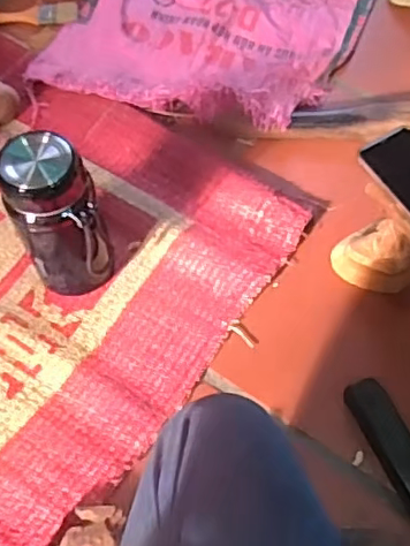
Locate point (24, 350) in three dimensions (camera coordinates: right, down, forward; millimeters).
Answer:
(-217, 96, 819)

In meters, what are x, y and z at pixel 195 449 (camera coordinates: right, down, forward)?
(-0.007, 0.140, 0.517)

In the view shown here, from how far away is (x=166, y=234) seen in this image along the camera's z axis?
881 millimetres

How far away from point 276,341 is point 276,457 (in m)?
0.312

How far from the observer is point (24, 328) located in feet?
2.728

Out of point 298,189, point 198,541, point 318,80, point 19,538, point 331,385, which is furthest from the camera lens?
point 318,80

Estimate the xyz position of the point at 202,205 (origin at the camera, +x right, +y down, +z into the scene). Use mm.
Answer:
(-2, -92, 914)

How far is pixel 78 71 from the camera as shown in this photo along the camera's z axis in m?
1.032

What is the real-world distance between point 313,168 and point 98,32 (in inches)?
16.64

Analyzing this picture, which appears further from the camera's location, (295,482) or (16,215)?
(16,215)

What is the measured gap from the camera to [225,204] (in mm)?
911

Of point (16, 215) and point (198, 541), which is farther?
point (16, 215)

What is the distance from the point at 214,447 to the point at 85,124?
2.027 ft

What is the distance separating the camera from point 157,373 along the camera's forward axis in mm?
794

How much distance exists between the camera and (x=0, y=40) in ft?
3.496

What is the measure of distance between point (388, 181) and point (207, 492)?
39.0cm

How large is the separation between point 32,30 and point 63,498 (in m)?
0.730

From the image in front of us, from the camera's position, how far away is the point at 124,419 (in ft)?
2.509

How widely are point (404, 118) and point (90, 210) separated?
46.4 centimetres

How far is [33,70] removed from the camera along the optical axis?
103.1cm

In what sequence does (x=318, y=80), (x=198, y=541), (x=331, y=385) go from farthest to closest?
(x=318, y=80)
(x=331, y=385)
(x=198, y=541)

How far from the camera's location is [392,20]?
3.461 ft

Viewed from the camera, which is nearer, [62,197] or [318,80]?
[62,197]
